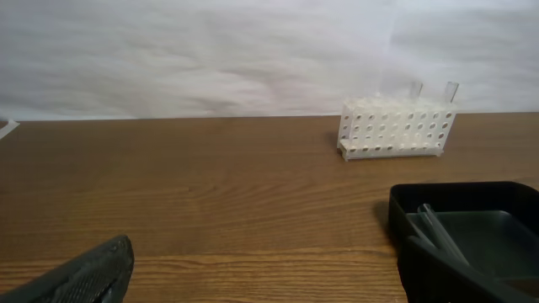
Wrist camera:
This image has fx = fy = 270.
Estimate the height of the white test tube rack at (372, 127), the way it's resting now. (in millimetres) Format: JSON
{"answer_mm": 92}
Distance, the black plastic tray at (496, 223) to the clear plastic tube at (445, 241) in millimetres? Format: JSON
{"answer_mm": 91}
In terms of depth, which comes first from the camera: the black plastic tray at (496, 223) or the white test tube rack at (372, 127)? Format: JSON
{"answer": "black plastic tray"}
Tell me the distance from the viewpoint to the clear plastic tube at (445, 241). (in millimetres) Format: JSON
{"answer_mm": 310}
